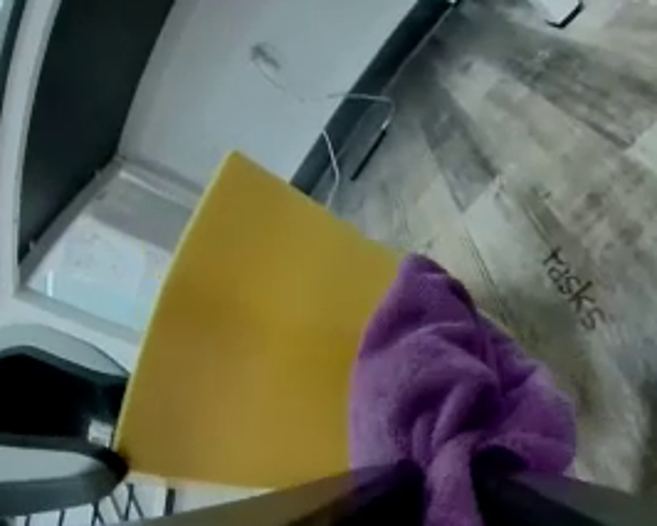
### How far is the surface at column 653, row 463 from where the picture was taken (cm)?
16.6 centimeters

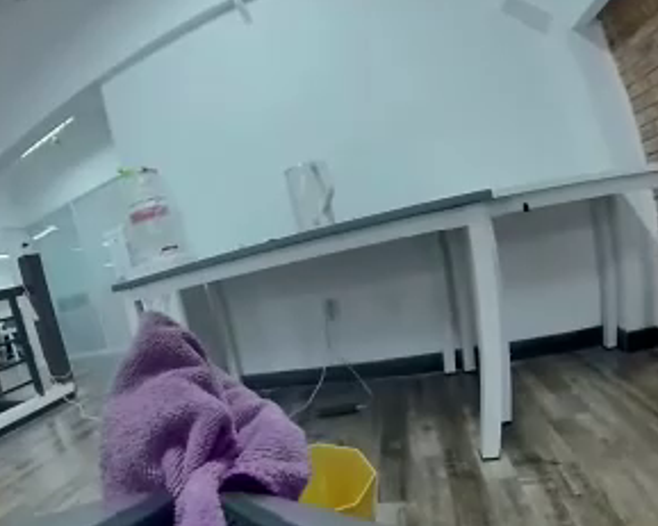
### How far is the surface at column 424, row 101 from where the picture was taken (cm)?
165.0 centimeters

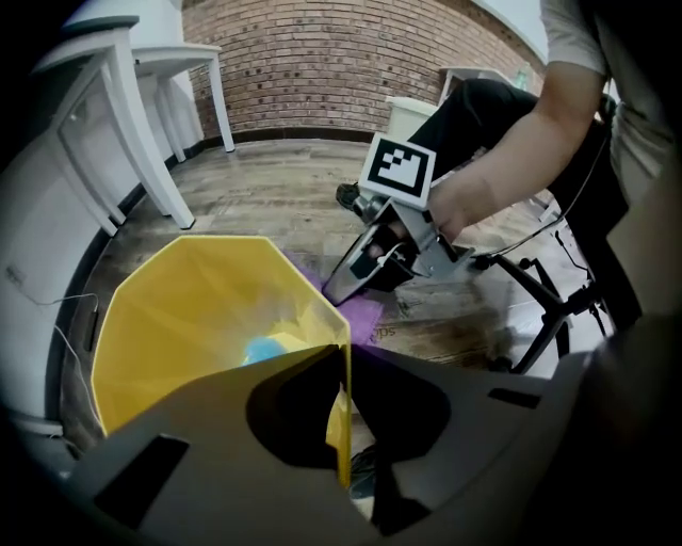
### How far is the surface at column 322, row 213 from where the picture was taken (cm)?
57.9 centimeters

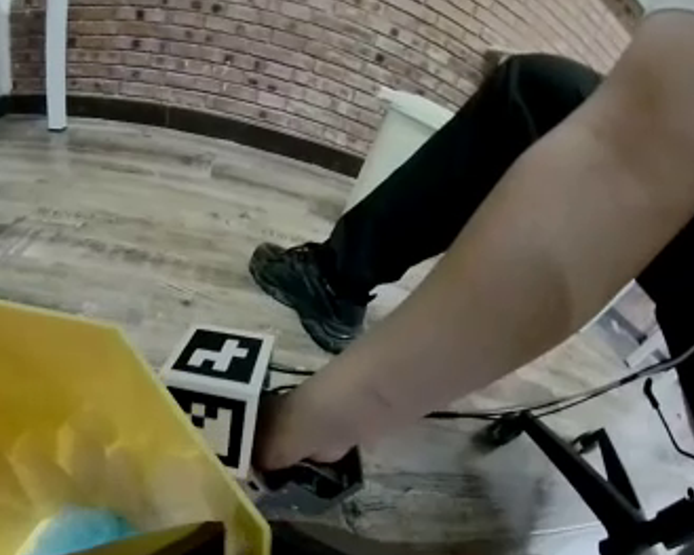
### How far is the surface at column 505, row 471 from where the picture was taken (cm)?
56.4 centimeters

